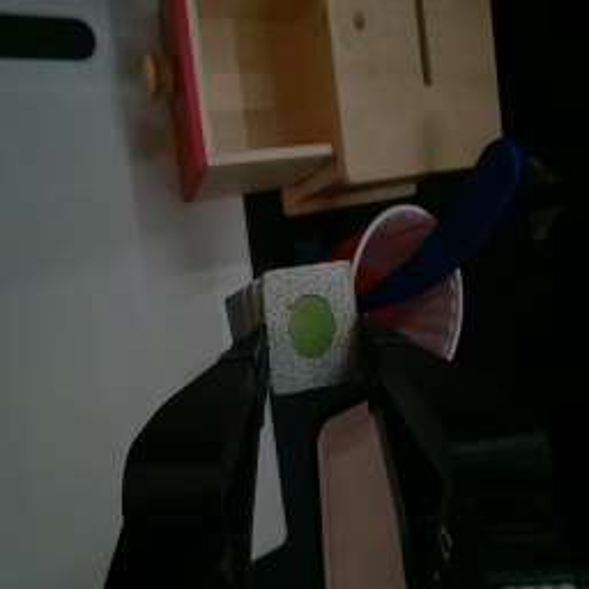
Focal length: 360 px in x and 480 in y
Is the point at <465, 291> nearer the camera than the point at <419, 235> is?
no
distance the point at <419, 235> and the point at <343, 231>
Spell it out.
nine centimetres
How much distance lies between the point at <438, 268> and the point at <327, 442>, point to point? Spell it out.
sixteen centimetres
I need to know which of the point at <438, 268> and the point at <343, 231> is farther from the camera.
the point at <343, 231>
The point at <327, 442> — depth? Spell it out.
thirty-three centimetres
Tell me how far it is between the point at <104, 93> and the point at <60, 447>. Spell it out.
nineteen centimetres
